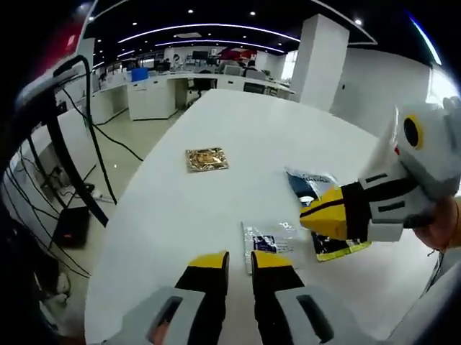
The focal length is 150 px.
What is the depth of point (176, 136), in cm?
29.5
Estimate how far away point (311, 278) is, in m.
0.118
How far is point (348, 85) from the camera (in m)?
1.998
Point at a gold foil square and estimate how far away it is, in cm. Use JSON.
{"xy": [205, 159], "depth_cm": 24.1}
